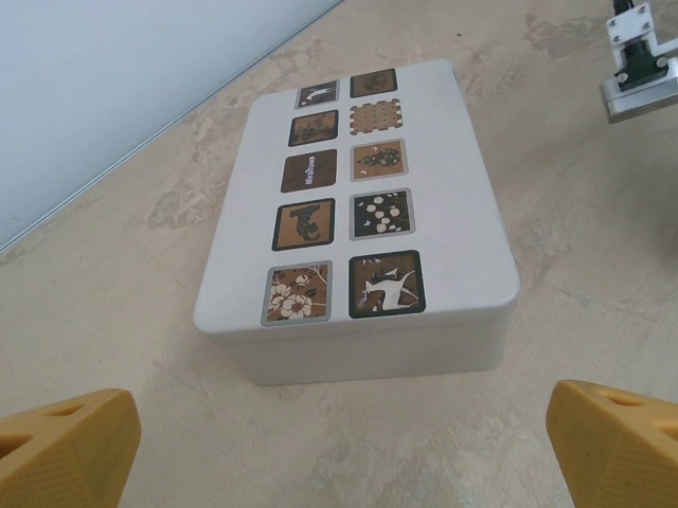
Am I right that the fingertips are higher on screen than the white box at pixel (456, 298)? No.
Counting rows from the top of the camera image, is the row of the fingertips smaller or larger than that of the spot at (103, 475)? Smaller.
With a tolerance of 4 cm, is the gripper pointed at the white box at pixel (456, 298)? No.
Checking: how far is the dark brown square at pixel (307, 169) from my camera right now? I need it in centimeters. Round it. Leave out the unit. 29
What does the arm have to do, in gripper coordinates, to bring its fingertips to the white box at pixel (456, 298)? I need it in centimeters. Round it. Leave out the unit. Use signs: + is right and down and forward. (6, 4, 10)
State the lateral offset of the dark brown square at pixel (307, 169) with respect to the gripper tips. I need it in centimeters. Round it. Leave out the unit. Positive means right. -2
